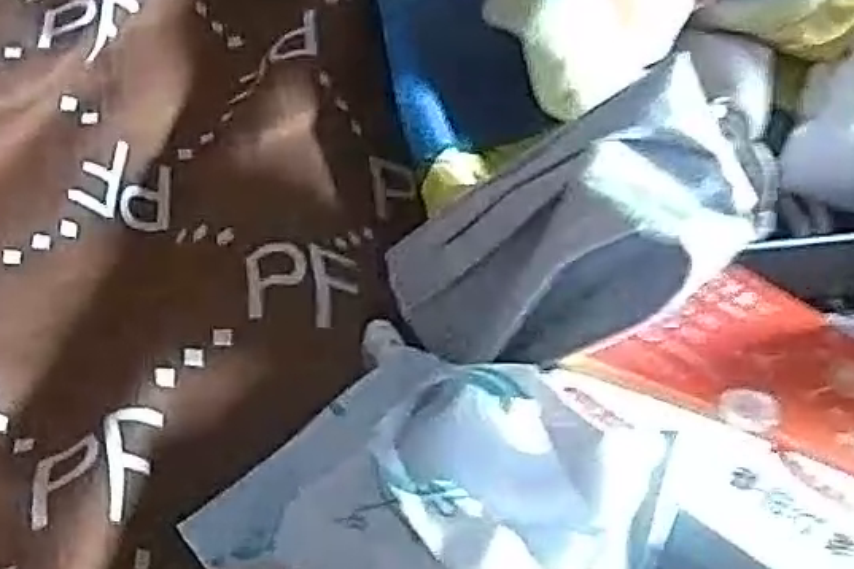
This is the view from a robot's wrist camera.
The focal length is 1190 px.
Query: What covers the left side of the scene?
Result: Brown patterned fabric
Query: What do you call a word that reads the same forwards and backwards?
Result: A palindrome
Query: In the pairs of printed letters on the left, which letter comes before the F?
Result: P
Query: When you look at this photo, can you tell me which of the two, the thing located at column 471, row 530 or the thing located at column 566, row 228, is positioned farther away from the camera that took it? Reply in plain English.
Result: That's the thing located at column 566, row 228.
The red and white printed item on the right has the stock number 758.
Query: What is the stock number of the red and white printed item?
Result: 758
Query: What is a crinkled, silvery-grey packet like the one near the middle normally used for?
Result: Packaging
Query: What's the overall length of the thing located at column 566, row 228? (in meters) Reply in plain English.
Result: It measures roughly 0.092 metres.
